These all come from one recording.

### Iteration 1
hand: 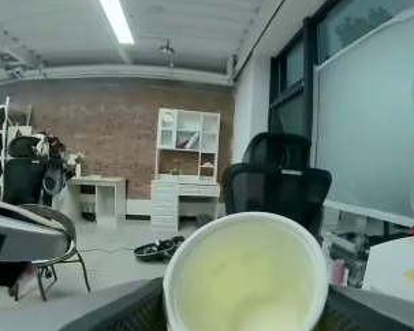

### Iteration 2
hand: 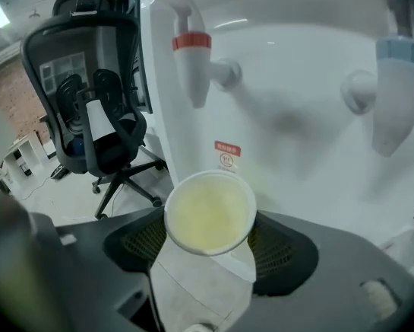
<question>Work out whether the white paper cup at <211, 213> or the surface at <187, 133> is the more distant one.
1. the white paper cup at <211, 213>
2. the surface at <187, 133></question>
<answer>2</answer>
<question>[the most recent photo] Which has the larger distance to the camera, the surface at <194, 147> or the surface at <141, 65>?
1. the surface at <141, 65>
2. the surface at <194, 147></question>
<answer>1</answer>
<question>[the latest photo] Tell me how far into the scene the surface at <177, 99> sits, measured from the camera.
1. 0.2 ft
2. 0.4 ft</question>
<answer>2</answer>
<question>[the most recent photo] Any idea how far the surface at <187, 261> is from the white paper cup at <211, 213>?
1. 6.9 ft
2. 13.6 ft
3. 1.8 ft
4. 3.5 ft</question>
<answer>3</answer>
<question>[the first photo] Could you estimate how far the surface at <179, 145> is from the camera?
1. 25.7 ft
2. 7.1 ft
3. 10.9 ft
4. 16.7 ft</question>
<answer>3</answer>
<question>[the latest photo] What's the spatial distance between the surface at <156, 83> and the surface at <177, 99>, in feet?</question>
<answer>0.1 ft</answer>
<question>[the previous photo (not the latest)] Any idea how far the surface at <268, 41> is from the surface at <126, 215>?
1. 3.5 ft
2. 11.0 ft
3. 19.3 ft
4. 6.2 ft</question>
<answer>2</answer>
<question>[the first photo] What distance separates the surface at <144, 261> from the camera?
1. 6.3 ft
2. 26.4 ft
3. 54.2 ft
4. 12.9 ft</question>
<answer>1</answer>
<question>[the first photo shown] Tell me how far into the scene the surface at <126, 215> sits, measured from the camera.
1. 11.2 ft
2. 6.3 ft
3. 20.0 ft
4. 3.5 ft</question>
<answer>1</answer>
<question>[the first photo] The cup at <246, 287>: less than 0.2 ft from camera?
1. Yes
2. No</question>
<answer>2</answer>
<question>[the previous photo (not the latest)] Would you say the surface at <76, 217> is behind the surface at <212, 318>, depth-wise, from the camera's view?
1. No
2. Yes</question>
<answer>2</answer>
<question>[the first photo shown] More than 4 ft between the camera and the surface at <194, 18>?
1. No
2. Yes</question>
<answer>2</answer>
